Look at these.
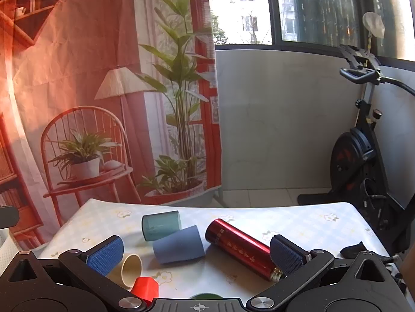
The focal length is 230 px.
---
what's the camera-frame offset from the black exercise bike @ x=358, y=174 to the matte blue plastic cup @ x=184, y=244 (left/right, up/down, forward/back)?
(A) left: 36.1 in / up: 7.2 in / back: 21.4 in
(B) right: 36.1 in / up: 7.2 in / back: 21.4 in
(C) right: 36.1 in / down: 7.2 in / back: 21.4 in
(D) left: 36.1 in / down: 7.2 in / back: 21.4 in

D

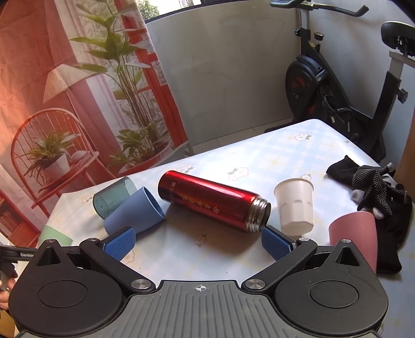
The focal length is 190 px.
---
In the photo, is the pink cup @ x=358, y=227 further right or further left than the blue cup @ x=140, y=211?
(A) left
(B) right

B

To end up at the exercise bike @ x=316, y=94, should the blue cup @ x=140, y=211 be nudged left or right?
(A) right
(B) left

A

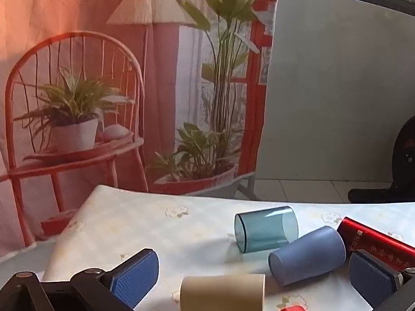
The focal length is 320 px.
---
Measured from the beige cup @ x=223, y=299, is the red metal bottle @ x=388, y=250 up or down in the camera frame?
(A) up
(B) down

A

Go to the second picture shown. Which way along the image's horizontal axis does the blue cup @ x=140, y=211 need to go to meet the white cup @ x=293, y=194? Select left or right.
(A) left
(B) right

B

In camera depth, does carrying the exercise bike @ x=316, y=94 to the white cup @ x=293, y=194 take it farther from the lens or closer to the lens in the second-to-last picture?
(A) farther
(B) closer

B

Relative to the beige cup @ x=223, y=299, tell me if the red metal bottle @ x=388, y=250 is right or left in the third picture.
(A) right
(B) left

A

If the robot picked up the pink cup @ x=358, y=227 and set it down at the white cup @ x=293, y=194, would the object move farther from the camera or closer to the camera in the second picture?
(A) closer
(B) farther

B

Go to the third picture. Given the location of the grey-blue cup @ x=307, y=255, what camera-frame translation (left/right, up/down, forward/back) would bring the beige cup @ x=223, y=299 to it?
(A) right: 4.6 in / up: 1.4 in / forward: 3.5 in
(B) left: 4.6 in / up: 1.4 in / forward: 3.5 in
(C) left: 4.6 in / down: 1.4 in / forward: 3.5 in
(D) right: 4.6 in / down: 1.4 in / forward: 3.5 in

A

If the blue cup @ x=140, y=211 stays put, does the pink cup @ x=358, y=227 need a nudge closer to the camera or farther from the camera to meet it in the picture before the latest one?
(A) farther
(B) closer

A

